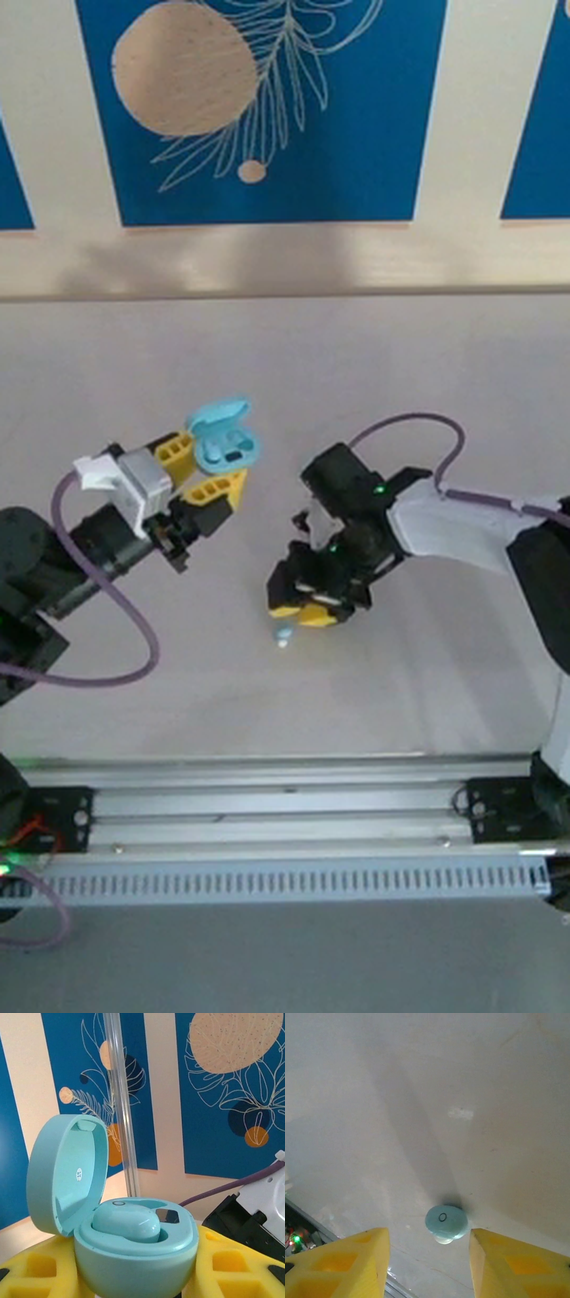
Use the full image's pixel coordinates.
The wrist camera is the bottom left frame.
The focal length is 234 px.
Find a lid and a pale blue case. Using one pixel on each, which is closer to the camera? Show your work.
Lid: pixel (66, 1173), depth: about 8.4 cm
Pale blue case: pixel (134, 1256), depth: about 5.8 cm
Compare the depths: 5.8 < 8.4
Closer to the camera: pale blue case
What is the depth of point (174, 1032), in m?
0.726
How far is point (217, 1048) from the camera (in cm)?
66.3
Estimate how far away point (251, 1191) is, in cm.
23.8
